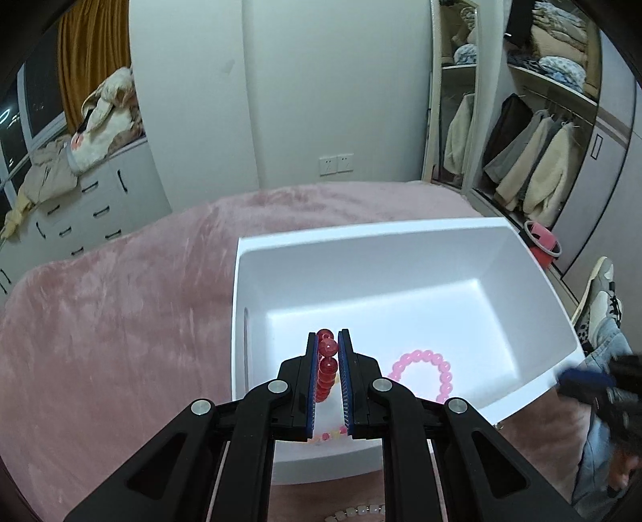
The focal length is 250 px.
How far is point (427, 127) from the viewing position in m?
0.966

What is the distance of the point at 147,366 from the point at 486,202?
178.8 centimetres

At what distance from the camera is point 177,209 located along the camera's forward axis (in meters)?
0.853

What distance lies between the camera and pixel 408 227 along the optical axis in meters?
0.209

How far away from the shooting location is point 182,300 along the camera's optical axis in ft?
0.889

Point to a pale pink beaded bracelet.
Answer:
(425, 372)

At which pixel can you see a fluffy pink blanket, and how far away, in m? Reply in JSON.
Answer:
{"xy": [120, 301], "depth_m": 0.267}

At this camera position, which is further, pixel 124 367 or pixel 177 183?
pixel 177 183

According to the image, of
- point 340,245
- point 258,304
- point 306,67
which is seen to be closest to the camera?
point 340,245

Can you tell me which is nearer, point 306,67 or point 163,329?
point 163,329

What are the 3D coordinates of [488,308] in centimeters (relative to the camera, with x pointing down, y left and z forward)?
(4.1, -21.4, 26.6)

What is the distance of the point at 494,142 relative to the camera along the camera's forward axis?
110.7 centimetres

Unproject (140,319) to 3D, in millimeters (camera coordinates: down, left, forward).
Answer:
(54, 236, 251)

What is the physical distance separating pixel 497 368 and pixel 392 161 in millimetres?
1187

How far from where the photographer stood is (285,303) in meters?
0.259

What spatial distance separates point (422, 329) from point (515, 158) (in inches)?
58.51

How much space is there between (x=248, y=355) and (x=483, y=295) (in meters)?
0.289

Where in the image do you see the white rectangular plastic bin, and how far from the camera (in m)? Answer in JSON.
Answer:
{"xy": [401, 257], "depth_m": 0.230}

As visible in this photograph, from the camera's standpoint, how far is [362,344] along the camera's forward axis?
247 mm

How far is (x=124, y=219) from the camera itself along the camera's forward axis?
102.7cm
